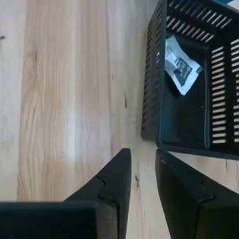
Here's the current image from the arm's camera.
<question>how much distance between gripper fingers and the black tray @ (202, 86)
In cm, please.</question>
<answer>around 18 centimetres</answer>
